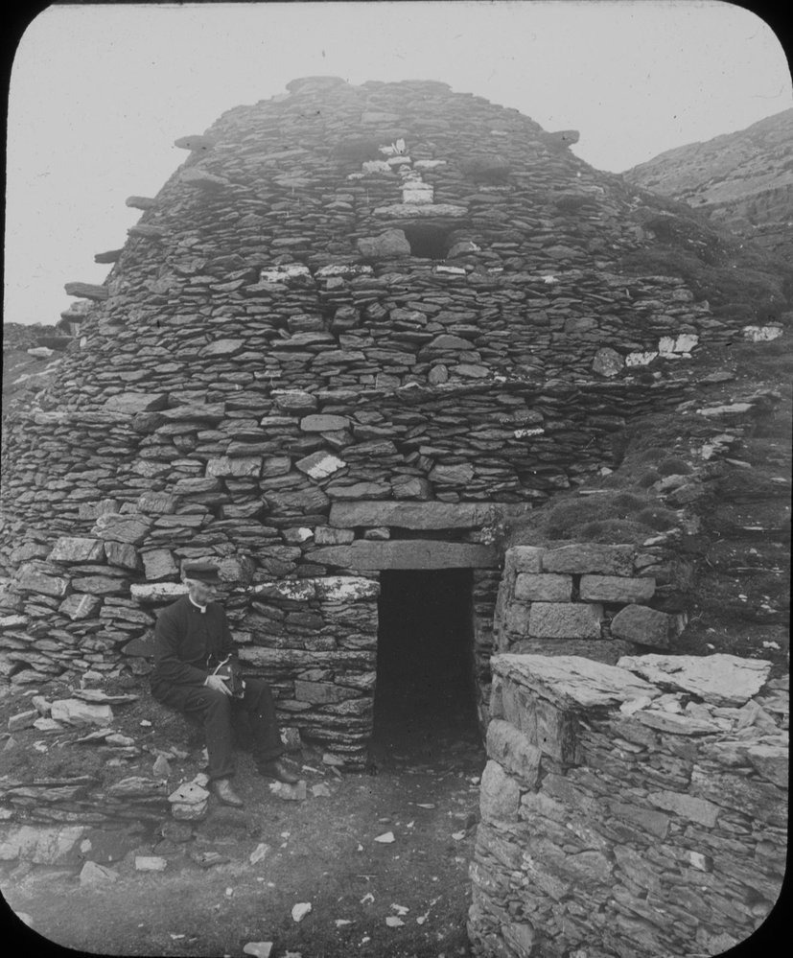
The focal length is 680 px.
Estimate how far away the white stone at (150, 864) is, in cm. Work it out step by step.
Endpoints: (134, 864), (166, 864)
True size ≈ 25.0 cm
Apparent size = 166 - 134 = 32 px
Distance = focal length · true size / apparent size = 680 · 25.0 / 32 = 531.2 cm
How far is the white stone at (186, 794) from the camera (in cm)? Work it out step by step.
Endpoints: (169, 795), (209, 795)
True size ≈ 32.6 cm
Apparent size = 209 - 169 = 40 px
Distance = focal length · true size / apparent size = 680 · 32.6 / 40 = 554.2 cm
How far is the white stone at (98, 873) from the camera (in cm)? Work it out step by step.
Endpoints: (79, 873), (118, 873)
True size ≈ 29.5 cm
Apparent size = 118 - 79 = 39 px
Distance = focal length · true size / apparent size = 680 · 29.5 / 39 = 514.4 cm
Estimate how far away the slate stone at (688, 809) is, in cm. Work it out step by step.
Endpoints: (648, 795), (717, 817)
True size ≈ 36.2 cm
Apparent size = √((717 - 648)² + (817 - 795)²) = 72 px
Distance = focal length · true size / apparent size = 680 · 36.2 / 72 = 341.9 cm
